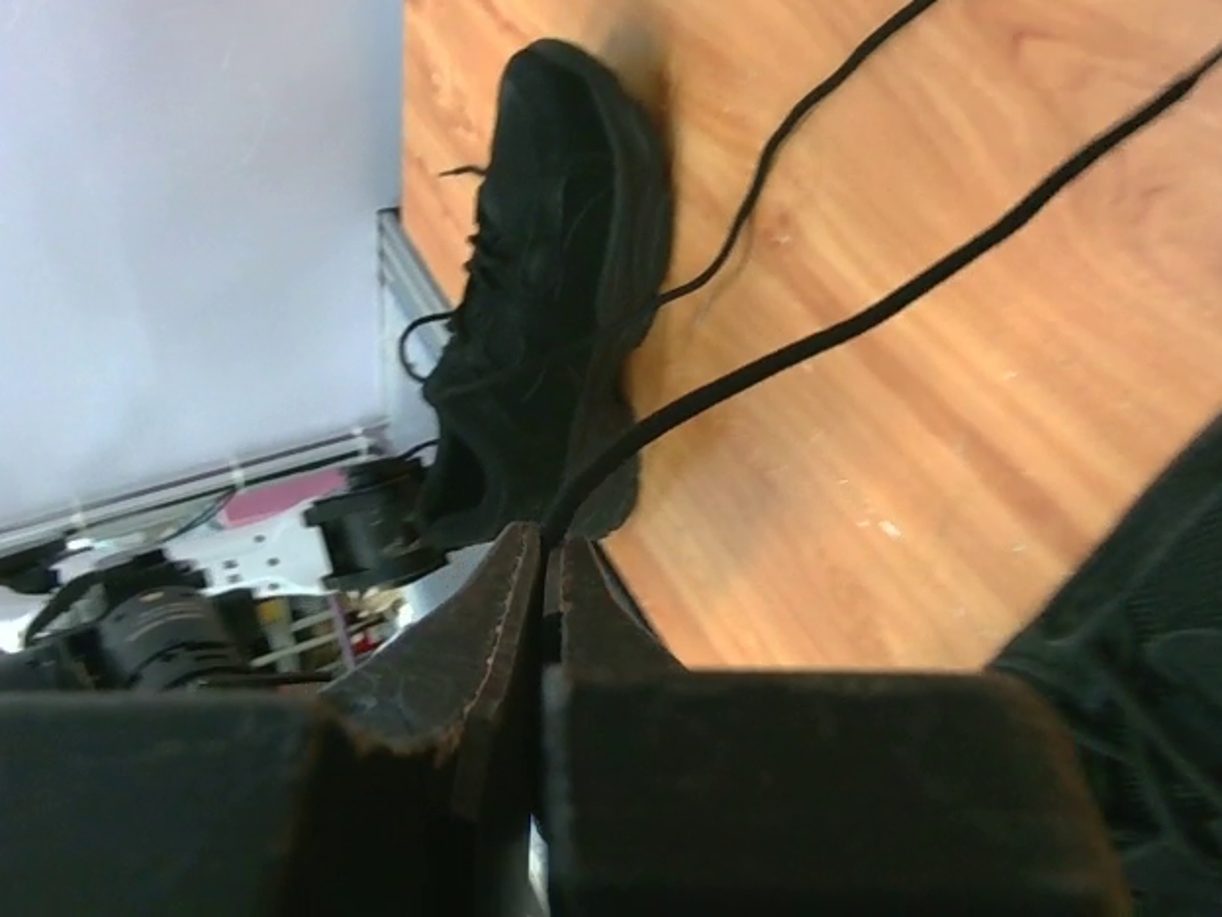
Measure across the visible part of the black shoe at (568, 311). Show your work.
True size ≈ 9.2 cm
Edge pixels: (467, 285), (645, 331)
Apparent size = √((645 - 467)² + (331 - 285)²) = 184 px
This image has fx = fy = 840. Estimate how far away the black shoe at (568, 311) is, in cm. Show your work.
Distance = focal length · true size / apparent size = 840 · 9.2 / 184 = 42.0 cm
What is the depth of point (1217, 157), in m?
0.195
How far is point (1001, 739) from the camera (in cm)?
3.2
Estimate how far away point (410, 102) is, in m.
0.652
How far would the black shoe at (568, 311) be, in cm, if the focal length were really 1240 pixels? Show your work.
Distance = focal length · true size / apparent size = 1240 · 9.2 / 184 = 62.0 cm
